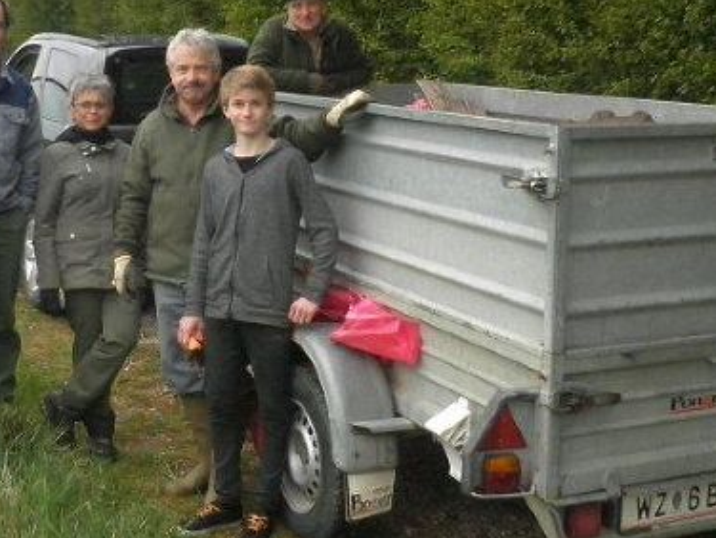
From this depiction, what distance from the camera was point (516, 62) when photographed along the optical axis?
761 centimetres

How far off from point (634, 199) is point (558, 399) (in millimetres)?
634

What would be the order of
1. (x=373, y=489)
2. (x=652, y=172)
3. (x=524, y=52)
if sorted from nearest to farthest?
(x=652, y=172) → (x=373, y=489) → (x=524, y=52)

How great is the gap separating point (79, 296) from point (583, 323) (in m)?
2.43

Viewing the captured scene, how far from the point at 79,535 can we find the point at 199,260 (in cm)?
107

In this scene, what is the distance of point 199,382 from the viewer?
4735mm

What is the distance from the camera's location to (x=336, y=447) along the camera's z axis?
4102 mm

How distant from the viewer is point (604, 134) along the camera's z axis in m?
3.36

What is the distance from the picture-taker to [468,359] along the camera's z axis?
3.83m

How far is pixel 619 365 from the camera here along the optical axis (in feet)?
11.7

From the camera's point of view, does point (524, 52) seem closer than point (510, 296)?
No

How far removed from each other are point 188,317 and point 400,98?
7.51ft

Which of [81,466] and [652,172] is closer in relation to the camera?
[652,172]

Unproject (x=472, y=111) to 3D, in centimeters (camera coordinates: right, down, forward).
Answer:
(59, -82, 600)

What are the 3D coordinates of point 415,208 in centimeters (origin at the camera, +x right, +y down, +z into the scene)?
(19, -21, 405)

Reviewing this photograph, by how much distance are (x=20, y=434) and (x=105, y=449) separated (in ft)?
1.30

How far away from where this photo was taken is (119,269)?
4666mm

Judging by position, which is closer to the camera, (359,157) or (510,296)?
(510,296)

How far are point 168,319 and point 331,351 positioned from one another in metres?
0.90

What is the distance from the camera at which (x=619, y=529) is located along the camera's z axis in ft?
12.3

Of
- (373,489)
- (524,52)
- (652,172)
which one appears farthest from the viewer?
(524,52)

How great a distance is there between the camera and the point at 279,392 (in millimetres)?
4297

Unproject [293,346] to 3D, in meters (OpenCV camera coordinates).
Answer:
(-0.25, 0.29, 4.41)
